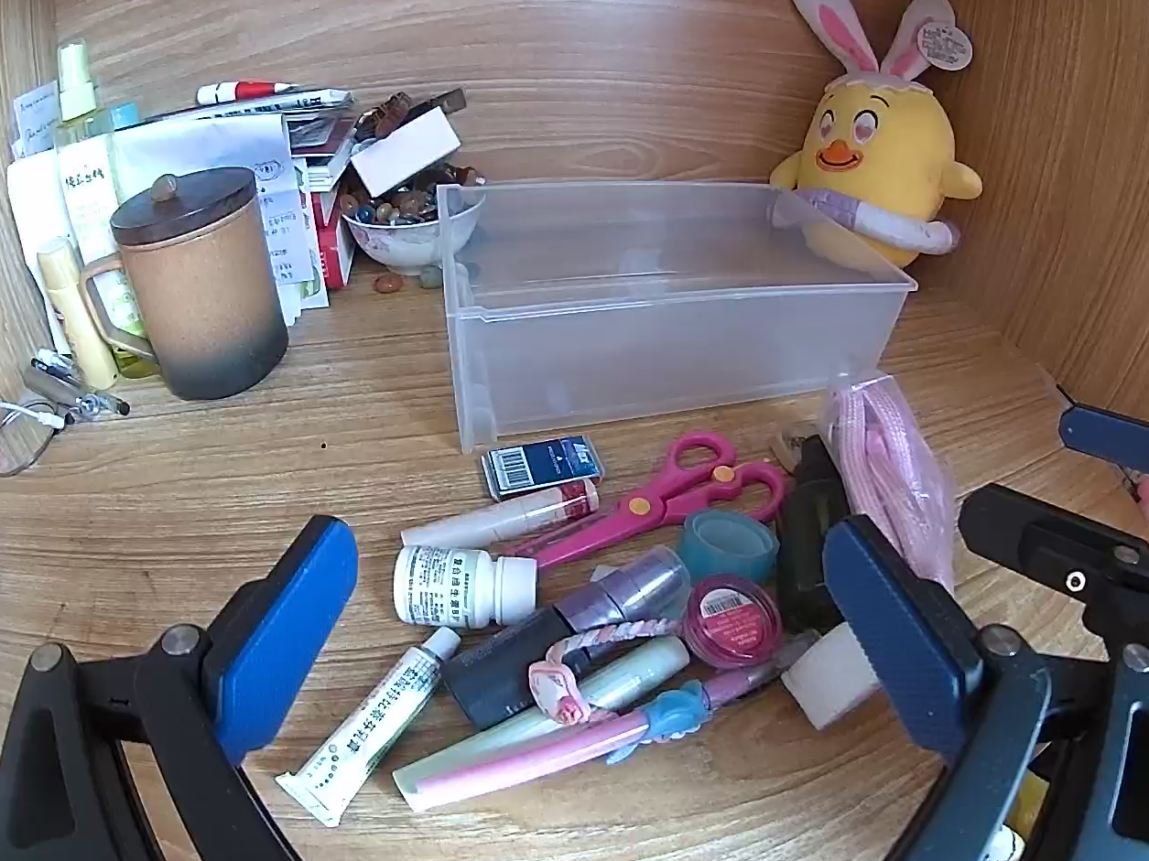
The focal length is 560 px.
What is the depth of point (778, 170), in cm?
50.6
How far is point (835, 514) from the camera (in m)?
0.192
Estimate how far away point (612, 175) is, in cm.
48.0
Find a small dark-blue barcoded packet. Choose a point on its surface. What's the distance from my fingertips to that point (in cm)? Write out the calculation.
Where the fingertips would meet: at (590, 507), depth ≈ 13.1 cm
Small dark-blue barcoded packet: at (553, 461), depth ≈ 25.3 cm
Forward = object depth - fingertip depth = 25.3 - 13.1 = 12.2 cm
Right of the fingertips ≈ -1.7 cm
Down from the fingertips ≈ 1.1 cm
Distance = sqrt(forward^2 + right^2 + down^2) = sqrt(12.2^2 + (-1.7)^2 + 1.1^2) = 12.4 cm
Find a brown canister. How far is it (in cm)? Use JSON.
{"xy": [191, 238], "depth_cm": 21.9}
